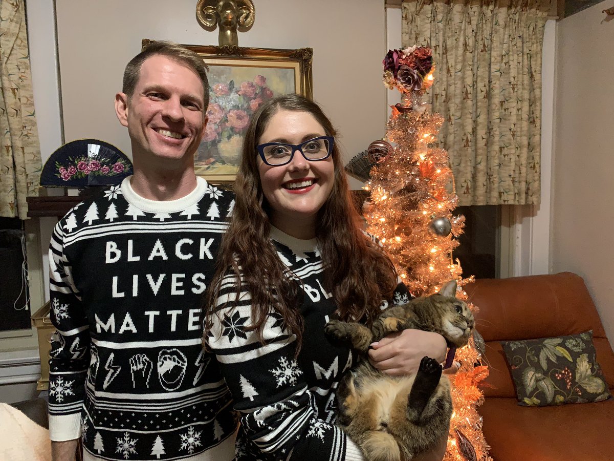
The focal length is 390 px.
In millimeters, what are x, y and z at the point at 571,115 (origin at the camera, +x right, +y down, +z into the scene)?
(1879, -815, 2764)

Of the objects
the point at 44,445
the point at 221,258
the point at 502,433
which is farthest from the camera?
the point at 502,433

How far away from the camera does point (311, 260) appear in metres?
1.04

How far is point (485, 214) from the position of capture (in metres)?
3.10

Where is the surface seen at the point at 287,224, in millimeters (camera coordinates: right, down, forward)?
(-52, -16, 1038)

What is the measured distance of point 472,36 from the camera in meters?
2.63

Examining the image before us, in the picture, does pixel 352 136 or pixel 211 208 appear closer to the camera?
pixel 211 208

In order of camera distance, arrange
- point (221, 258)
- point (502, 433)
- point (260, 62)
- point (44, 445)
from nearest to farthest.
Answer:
point (221, 258)
point (44, 445)
point (502, 433)
point (260, 62)

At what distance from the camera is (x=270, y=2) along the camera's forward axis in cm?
246

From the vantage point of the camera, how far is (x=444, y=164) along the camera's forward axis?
76.8 inches

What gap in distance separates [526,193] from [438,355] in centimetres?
228

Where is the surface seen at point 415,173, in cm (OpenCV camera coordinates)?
(54, -28, 193)

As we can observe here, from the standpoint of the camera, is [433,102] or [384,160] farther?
[433,102]

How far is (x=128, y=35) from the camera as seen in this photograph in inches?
90.3

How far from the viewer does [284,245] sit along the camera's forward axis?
40.2 inches

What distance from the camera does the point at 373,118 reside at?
105 inches

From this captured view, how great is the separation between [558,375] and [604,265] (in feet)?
2.78

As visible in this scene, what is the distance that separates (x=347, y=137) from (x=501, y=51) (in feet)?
3.99

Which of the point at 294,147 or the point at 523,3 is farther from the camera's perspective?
the point at 523,3

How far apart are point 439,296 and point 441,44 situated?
6.90ft

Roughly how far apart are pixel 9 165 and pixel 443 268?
241cm

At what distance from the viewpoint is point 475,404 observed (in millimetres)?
2152

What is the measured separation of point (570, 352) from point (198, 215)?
8.04 feet
